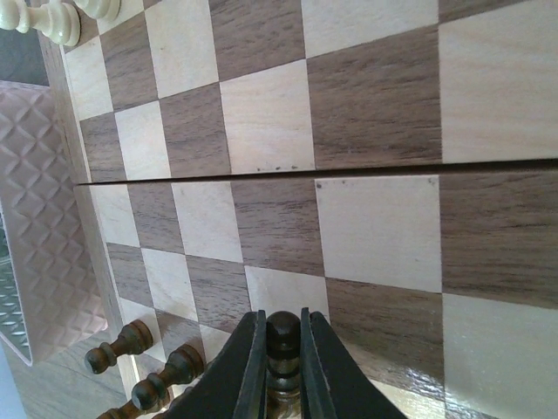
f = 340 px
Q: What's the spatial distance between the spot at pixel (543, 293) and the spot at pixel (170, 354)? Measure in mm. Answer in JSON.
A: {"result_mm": 134}
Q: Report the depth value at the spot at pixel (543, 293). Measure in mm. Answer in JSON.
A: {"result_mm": 67}
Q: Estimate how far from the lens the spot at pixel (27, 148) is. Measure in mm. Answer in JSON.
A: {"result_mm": 178}
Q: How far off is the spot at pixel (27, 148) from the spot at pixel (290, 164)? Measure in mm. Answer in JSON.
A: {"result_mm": 161}
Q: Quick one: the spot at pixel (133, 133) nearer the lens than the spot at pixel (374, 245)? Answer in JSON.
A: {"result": false}
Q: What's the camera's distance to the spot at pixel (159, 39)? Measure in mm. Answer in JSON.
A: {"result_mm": 114}
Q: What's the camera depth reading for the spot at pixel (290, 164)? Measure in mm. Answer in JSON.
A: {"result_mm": 94}
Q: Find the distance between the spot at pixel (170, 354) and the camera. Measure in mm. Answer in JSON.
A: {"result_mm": 145}
